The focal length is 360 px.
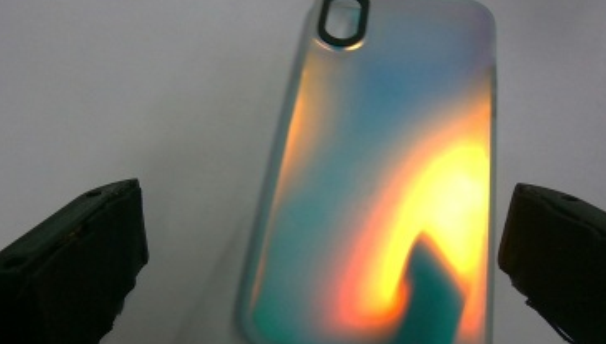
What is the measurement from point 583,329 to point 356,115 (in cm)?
9.7

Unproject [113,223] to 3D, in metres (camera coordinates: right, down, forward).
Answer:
(-0.040, 0.011, 0.075)

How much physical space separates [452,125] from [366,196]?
0.046 m

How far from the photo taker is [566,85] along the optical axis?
0.505ft

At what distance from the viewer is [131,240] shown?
0.082m

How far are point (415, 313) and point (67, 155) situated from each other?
0.139 m

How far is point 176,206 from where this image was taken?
12.8cm

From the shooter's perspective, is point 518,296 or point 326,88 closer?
point 518,296

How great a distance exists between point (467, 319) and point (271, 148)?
8.9 centimetres

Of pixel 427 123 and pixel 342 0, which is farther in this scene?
pixel 342 0

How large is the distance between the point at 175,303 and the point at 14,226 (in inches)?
2.59

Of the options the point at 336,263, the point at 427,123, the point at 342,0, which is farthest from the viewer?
the point at 342,0

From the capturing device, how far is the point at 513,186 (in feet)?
0.448

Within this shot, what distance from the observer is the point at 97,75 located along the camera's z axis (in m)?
0.148

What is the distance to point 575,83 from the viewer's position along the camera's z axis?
0.155m

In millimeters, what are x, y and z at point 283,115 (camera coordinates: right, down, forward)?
(-8, -22, 144)

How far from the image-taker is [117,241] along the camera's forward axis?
7.6 centimetres

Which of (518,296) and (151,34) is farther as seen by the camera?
(151,34)

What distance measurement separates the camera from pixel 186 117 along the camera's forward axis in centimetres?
14.2

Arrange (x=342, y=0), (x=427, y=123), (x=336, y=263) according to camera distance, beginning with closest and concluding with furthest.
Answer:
(x=336, y=263) < (x=427, y=123) < (x=342, y=0)

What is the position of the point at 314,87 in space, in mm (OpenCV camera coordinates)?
(5, -35, 149)

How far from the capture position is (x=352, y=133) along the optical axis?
142 millimetres

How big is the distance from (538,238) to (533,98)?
3.72 inches
